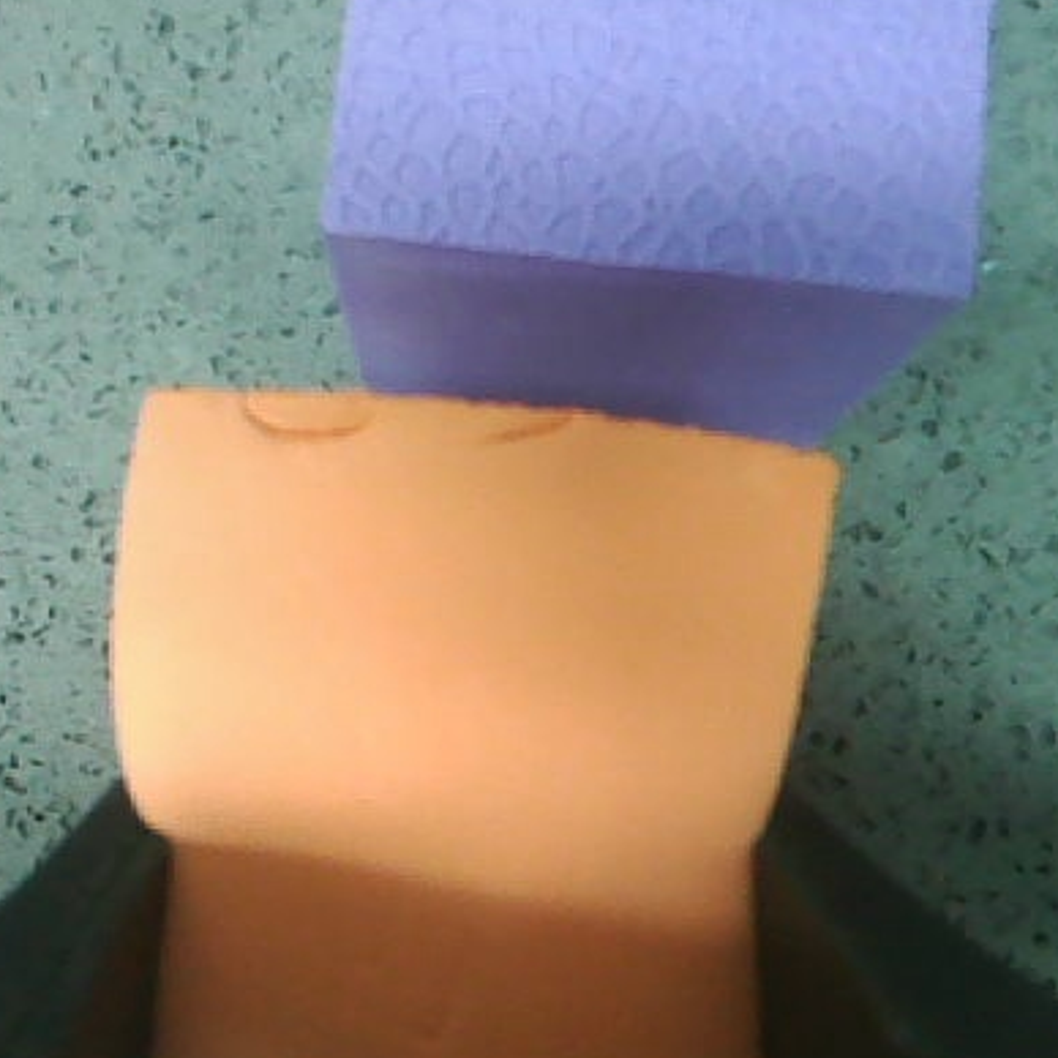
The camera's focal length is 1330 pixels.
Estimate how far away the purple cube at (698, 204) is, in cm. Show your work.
Physical size ≈ 6.0 cm
Edge pixels: (325, 204), (977, 204)
Apparent size = 977 - 325 = 652 px
Distance = focal length · physical size / apparent size = 1330 · 6.0 / 652 = 12.2 cm
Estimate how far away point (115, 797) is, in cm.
11.0
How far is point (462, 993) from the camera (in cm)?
10.1
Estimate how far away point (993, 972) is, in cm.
8.4
